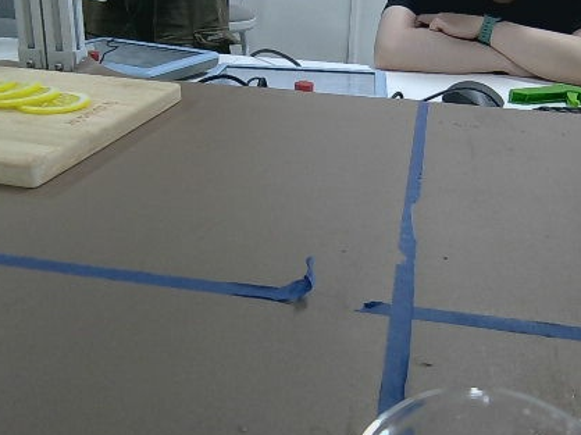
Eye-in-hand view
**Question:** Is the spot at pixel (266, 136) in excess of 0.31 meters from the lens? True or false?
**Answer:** true

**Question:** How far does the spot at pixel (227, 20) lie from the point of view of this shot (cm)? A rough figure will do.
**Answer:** about 180 centimeters

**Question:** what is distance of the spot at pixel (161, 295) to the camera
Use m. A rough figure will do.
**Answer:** about 0.31 meters

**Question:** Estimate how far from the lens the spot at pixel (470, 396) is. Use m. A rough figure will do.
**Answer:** about 0.25 meters

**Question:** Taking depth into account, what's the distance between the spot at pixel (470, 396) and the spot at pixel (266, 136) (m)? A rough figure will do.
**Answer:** about 0.33 meters

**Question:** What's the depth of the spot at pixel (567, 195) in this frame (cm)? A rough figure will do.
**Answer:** about 44 centimeters

